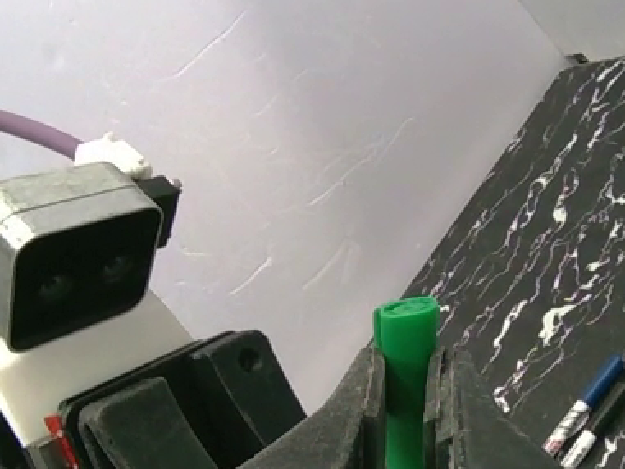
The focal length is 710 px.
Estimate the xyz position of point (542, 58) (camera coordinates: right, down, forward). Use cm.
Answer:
(29.7, -22.9, 89.9)

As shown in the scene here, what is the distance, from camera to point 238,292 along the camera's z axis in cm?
78.4

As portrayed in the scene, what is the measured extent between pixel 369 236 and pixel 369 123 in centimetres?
12.9

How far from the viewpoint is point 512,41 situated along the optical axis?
88.1cm

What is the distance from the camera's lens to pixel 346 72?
81.0 centimetres

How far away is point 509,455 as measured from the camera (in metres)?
0.08

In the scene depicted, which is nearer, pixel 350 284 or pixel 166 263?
pixel 166 263

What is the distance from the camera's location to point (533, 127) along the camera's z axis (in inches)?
32.60

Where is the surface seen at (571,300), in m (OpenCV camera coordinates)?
(0.218, 0.056, 0.573)

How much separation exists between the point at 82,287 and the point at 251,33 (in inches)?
23.99

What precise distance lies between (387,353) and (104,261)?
0.09 metres

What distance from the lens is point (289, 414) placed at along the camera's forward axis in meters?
0.22

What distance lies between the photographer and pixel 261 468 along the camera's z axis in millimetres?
84

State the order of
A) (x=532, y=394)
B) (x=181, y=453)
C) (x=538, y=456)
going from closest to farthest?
1. (x=538, y=456)
2. (x=181, y=453)
3. (x=532, y=394)

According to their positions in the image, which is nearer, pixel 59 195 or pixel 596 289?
pixel 59 195

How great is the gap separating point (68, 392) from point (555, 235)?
21.12 inches

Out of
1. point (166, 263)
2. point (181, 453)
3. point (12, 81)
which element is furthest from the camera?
point (166, 263)

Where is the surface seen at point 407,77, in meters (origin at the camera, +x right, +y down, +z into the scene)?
(0.113, -0.182, 0.835)

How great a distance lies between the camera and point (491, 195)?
800 mm

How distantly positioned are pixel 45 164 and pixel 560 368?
50.0 centimetres

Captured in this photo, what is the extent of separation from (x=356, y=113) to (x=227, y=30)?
16.0cm

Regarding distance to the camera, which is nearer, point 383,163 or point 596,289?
point 596,289

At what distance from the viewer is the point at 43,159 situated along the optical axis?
71.6 centimetres
